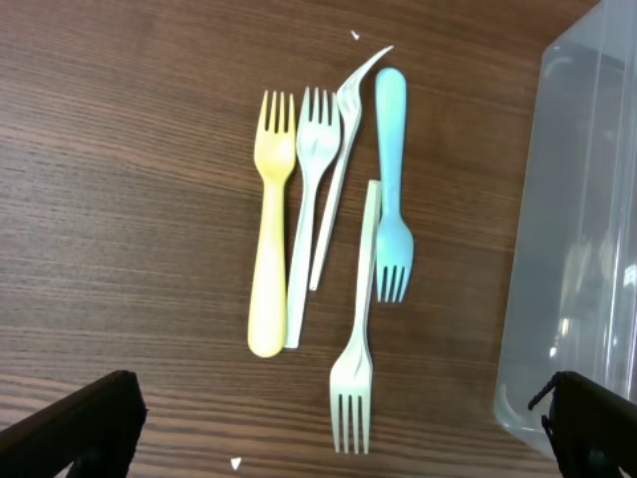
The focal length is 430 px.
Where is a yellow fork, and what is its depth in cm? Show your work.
Position in the image: (275, 133)
Endpoints: (267, 356), (277, 100)
Apparent size = sqrt((277 - 267)^2 + (356 - 100)^2) = 256 px
Real size: about 16.0 cm
Depth = focal length * real size / apparent size = 430 * 16.0 / 256 = 26.9 cm
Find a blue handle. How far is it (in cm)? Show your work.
Position in the image: (390, 92)
Endpoints: (390, 68), (390, 211)
Apparent size = 211 - 68 = 143 px
Real size: about 9.9 cm
Depth = focal length * real size / apparent size = 430 * 9.9 / 143 = 29.8 cm
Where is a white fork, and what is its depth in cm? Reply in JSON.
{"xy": [352, 372], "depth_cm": 26.3}
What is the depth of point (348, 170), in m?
0.284
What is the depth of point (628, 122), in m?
0.233
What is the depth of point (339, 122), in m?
0.275
